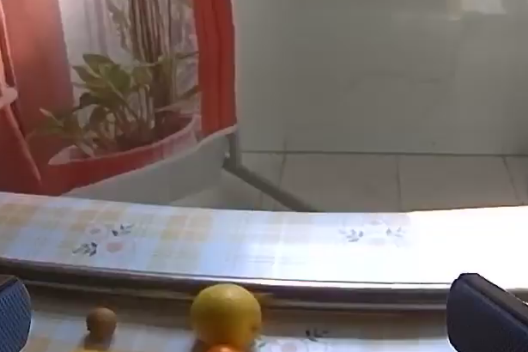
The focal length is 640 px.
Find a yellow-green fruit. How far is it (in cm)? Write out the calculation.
Location: (227, 313)
Edge pixels: (190, 310), (261, 319)
Size in pixels = √((261 − 190)² + (319 − 310)²) = 72 px
Physical size ≈ 5.8 cm
Depth = focal length × physical size / size in pixels = 640 × 5.8 / 72 = 51.6 cm
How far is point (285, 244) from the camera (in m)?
0.647
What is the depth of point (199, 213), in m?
0.712
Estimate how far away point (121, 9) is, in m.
1.222
